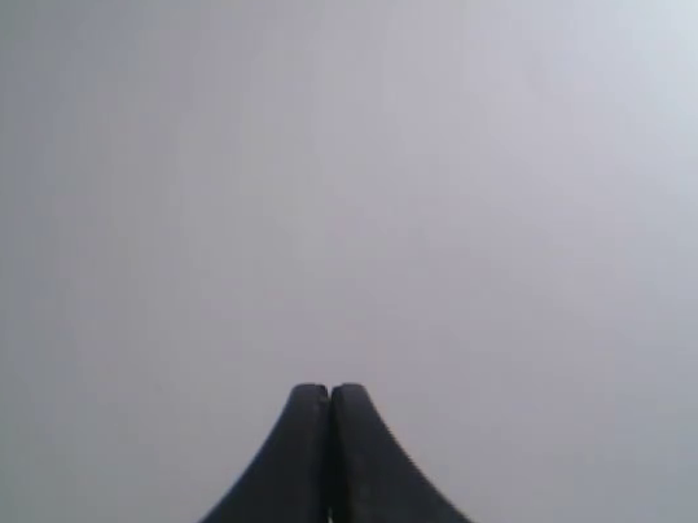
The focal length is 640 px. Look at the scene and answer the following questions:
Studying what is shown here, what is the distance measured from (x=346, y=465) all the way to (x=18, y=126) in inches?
23.64

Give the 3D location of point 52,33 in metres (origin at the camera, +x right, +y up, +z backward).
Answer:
(-0.270, 0.208, -0.574)

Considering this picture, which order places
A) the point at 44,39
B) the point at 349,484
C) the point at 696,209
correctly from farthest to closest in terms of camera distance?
the point at 44,39
the point at 696,209
the point at 349,484

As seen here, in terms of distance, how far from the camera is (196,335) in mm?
581

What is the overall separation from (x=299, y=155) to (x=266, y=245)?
8.5 centimetres

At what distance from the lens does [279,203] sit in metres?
0.57

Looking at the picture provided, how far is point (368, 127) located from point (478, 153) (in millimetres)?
97

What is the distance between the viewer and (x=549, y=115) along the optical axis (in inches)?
21.48

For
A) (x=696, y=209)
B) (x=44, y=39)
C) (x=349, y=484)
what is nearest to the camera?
(x=349, y=484)

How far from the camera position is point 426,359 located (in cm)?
55.8

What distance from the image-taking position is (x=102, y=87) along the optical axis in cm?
57.4

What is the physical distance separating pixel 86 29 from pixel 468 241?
1.286ft

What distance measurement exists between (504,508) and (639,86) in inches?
14.54

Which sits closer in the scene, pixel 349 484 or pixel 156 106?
pixel 349 484

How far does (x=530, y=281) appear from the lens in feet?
1.80

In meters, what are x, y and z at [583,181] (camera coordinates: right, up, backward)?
(0.195, 0.067, -0.544)

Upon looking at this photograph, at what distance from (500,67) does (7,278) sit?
48.5 cm

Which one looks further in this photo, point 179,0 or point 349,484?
point 179,0

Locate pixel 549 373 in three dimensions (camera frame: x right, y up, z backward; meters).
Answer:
(0.169, -0.094, -0.549)

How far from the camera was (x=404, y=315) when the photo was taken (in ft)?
1.84

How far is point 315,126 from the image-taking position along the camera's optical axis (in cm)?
56.1

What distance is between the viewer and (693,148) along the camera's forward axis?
0.54m

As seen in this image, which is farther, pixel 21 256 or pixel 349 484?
pixel 21 256
